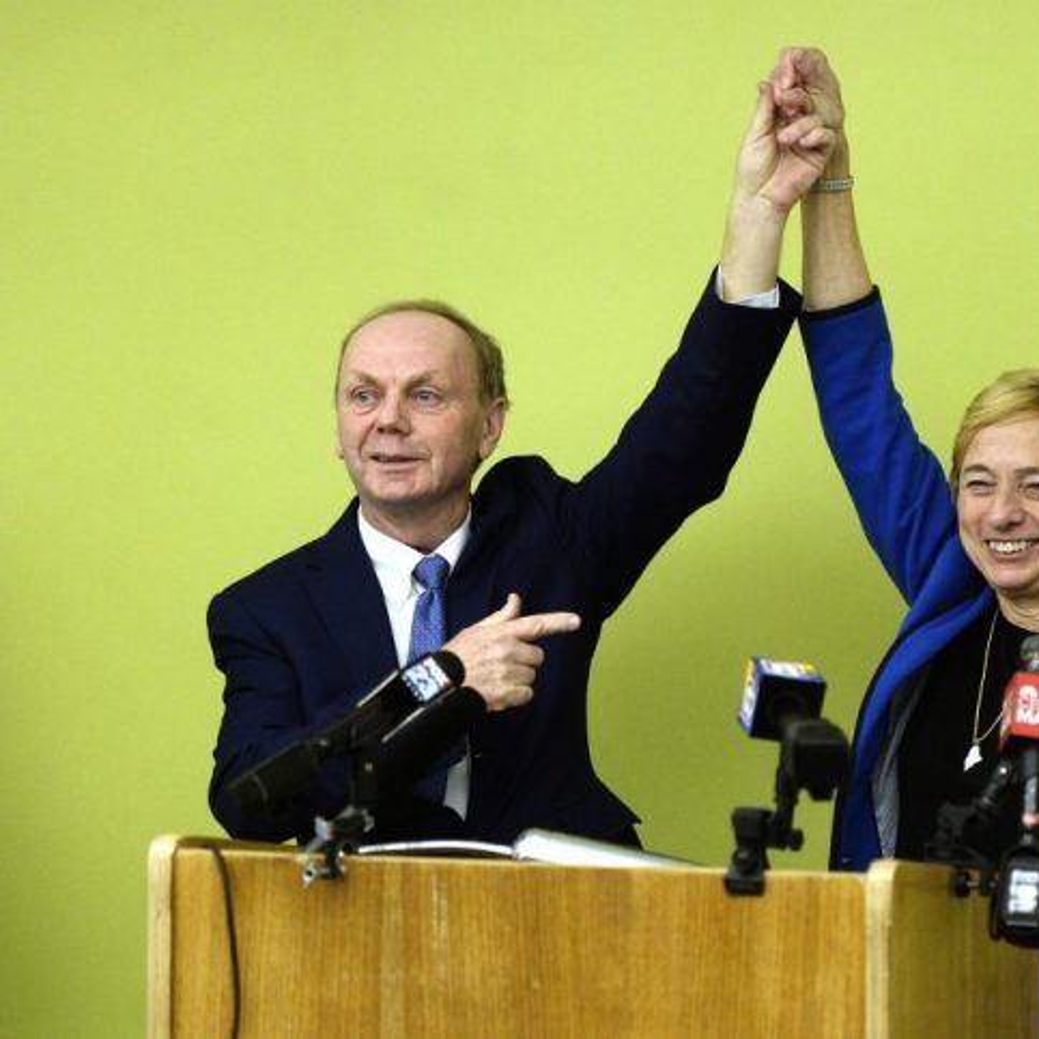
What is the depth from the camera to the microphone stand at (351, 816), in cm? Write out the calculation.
Opposite edges: (373, 762), (305, 885)
Physical size across the view ≈ 11.9 cm
Size in the image = √((373 - 305)² + (885 - 762)²) = 141 px
Focal length ≈ 4060 px
Depth = focal length · physical size / size in the image = 4060 · 11.9 / 141 = 342.7 cm
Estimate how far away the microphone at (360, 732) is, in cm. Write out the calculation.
Opposite edges: (237, 808), (460, 661)
Physical size across the view ≈ 22.8 cm
Size in the image = √((460 - 237)² + (808 - 661)²) = 267 px
Depth = focal length · physical size / size in the image = 4060 · 22.8 / 267 = 346.7 cm
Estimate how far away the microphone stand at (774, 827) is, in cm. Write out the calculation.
Opposite edges: (832, 722), (730, 895)
Physical size across the view ≈ 16.6 cm
Size in the image = √((832 - 730)² + (895 - 722)²) = 201 px
Depth = focal length · physical size / size in the image = 4060 · 16.6 / 201 = 335.3 cm
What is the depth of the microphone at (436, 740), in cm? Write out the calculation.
Opposite edges: (375, 775), (484, 701)
Physical size across the view ≈ 11.3 cm
Size in the image = √((484 - 375)² + (775 - 701)²) = 132 px
Depth = focal length · physical size / size in the image = 4060 · 11.3 / 132 = 347.6 cm
